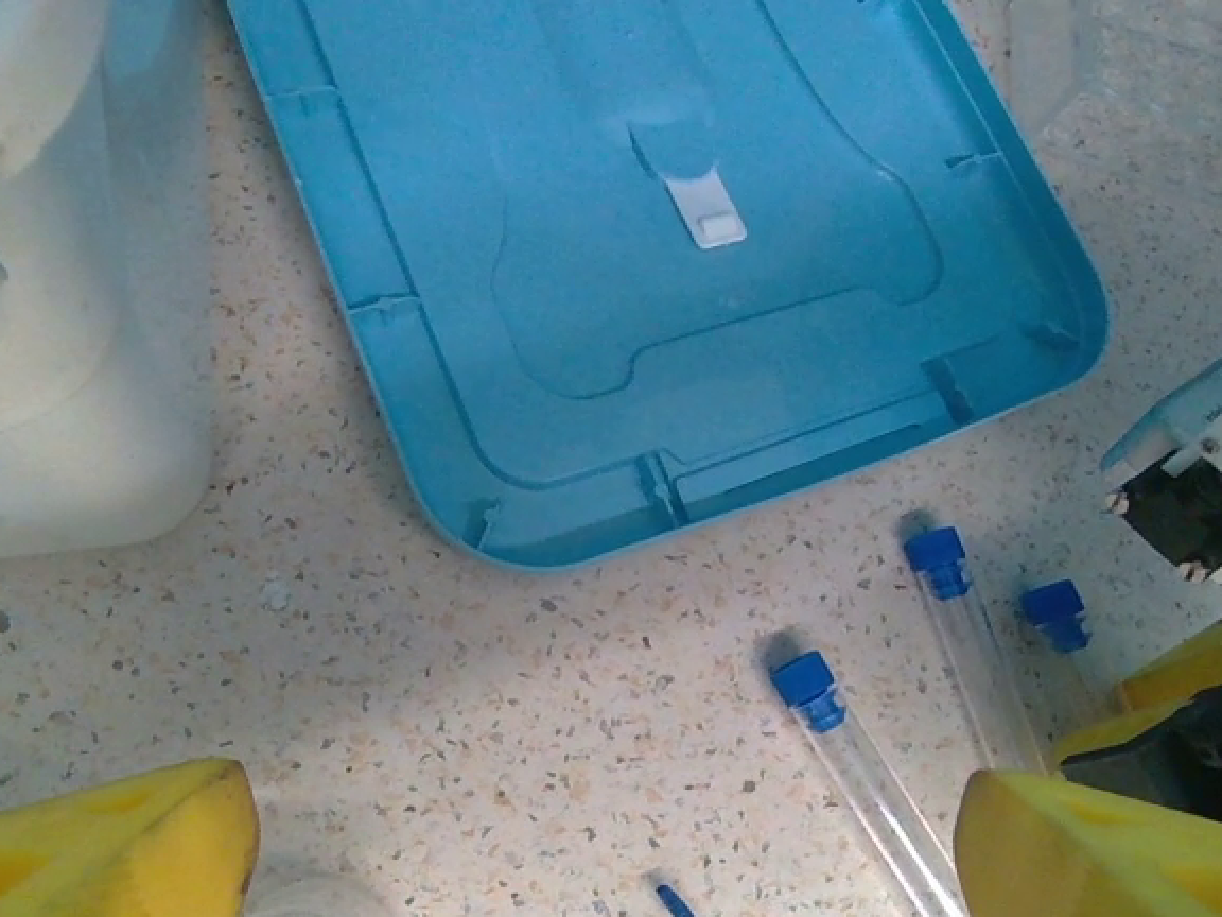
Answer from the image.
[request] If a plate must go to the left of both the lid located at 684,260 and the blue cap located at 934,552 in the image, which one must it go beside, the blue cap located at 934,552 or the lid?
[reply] the lid
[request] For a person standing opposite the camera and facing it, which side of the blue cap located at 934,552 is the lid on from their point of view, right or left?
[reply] right
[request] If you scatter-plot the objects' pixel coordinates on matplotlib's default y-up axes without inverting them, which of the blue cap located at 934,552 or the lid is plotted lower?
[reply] the lid
